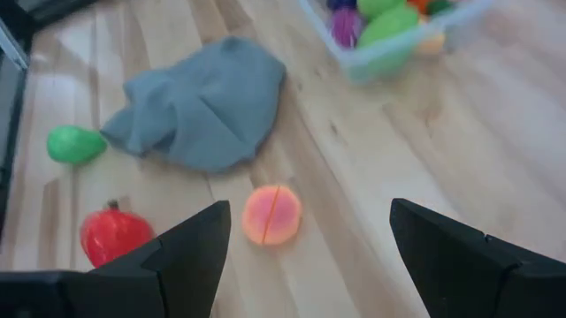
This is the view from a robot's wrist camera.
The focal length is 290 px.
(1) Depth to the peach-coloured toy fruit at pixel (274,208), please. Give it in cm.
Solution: about 23.6 cm
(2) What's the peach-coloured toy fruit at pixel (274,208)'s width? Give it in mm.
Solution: about 49 mm
